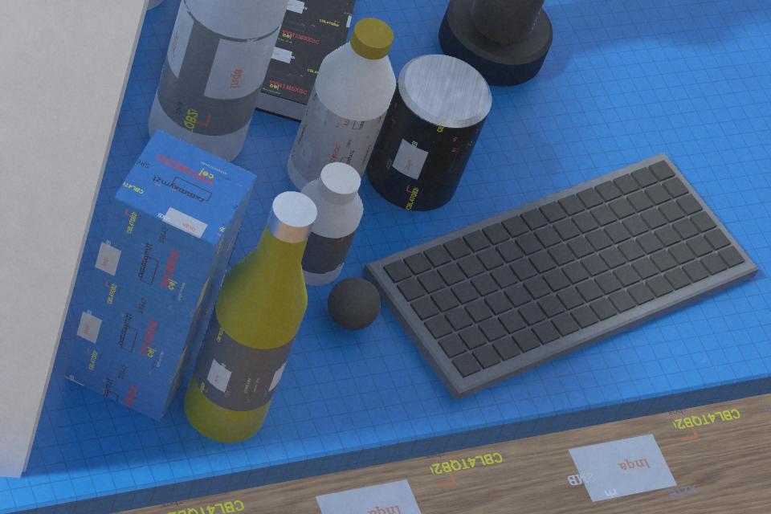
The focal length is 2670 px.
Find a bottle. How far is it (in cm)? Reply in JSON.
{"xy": [345, 104], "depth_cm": 198.6}
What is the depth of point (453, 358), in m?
1.99
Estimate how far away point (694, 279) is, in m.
2.09
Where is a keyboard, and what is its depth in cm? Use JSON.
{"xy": [558, 274], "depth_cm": 206.1}
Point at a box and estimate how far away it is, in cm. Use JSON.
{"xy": [158, 273], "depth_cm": 178.9}
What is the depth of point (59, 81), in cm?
152.7
